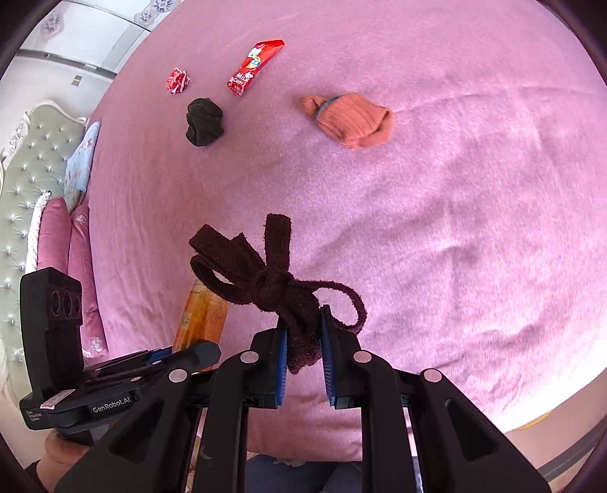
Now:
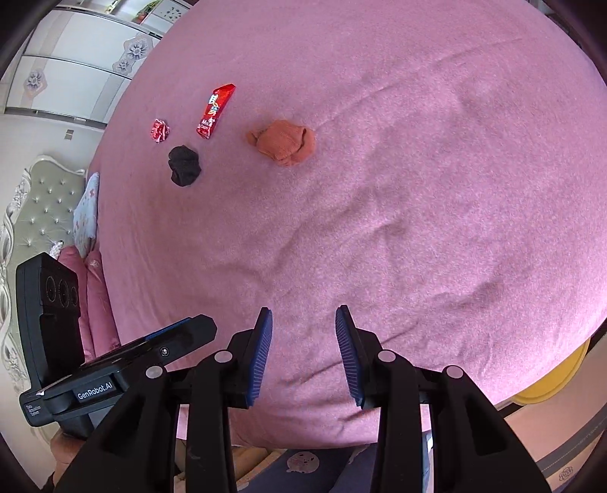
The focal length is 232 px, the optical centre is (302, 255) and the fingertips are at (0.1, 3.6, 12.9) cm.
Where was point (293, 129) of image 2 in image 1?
[373, 107]
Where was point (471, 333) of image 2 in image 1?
[508, 371]
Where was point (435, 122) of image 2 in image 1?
[518, 151]
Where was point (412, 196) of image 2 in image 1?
[489, 223]
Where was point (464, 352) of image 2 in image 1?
[497, 388]
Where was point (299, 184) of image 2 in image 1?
[360, 173]
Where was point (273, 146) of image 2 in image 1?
[343, 122]
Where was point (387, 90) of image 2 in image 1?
[474, 98]
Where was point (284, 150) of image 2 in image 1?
[357, 130]
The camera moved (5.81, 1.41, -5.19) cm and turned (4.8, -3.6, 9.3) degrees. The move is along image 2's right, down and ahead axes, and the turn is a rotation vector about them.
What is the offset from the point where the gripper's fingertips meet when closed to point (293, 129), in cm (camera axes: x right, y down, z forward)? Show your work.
In image 1: (373, 107)
Lens distortion: too large to triangulate
Depth by eye ≈ 21.5 cm
Right of the camera ≈ -1.0 cm
Down from the camera ≈ -13.0 cm
From the fingertips = (right, down, depth) − fingertips = (-1.0, -13.0, 21.5) − (0.1, 3.6, 12.9) = (-1.1, -16.6, 8.6) cm
Between the fingers? no
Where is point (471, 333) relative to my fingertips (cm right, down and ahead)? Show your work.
In image 1: (508, 371)
Lens distortion: too large to triangulate
Depth by eye ≈ 15.8 cm
Right of the camera ≈ 15.1 cm
Down from the camera ≈ 7.0 cm
From the fingertips = (right, down, depth) − fingertips = (15.1, 7.0, 15.8) − (0.1, 3.6, 12.9) = (15.0, 3.4, 2.9) cm
Between the fingers? no
